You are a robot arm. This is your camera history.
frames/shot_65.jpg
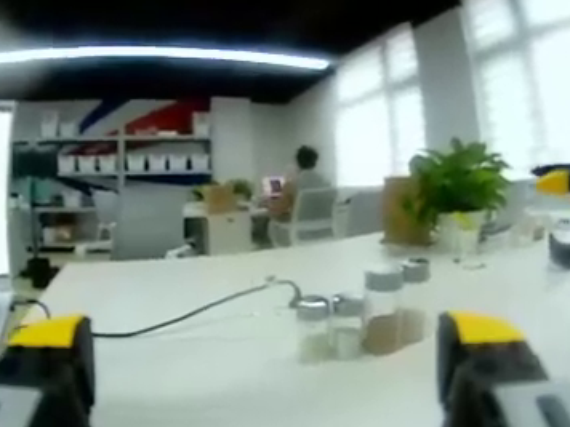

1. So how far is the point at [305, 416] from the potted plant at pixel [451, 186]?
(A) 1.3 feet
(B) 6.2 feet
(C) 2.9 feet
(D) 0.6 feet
(C)
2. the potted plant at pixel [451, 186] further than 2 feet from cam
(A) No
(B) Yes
(B)
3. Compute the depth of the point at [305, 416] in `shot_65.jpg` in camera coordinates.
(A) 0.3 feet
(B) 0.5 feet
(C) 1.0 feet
(C)
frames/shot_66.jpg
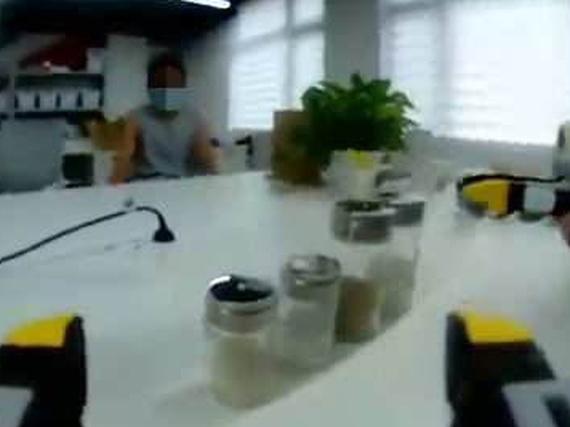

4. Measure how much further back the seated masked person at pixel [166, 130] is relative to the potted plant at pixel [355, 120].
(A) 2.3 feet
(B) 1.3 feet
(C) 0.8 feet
(A)
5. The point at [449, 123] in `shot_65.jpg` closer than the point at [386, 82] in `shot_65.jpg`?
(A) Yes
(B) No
(A)
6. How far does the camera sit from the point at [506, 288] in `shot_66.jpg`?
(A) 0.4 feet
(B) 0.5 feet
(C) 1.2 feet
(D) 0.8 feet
(C)
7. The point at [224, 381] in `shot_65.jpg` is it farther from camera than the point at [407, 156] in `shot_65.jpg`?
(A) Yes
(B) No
(B)
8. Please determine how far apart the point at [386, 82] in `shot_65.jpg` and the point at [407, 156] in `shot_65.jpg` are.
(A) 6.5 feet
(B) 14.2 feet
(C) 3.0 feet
(C)
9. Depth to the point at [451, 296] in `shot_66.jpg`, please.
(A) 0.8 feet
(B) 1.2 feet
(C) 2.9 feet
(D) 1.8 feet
(B)
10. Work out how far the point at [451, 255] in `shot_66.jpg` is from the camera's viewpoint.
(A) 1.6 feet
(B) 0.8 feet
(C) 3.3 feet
(A)
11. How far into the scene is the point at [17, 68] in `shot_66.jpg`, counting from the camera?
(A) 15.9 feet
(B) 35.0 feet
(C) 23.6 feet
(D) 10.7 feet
(D)
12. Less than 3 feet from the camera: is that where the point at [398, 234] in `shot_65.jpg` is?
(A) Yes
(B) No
(B)
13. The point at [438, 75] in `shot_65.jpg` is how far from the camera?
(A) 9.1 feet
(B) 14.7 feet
(A)
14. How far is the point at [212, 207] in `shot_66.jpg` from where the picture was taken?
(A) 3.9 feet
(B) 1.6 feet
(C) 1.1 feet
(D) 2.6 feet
(D)
